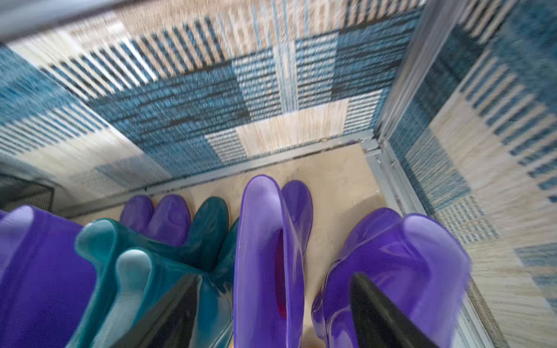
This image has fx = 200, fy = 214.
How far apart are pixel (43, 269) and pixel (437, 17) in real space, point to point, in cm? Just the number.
59.0
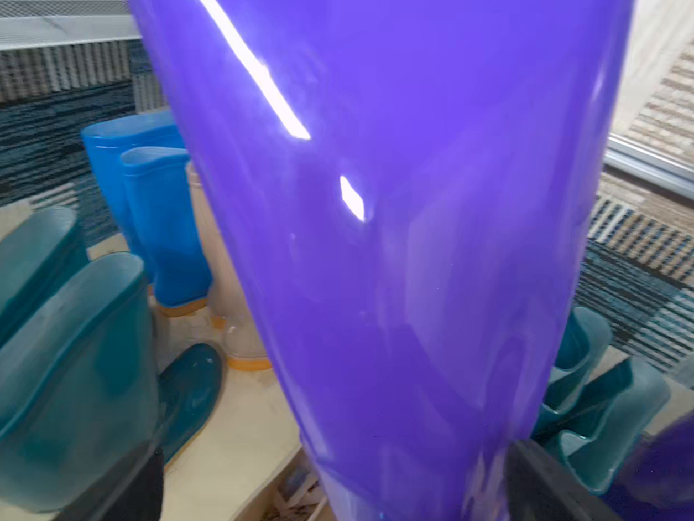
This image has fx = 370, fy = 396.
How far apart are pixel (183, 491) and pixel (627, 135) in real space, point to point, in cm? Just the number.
69.7
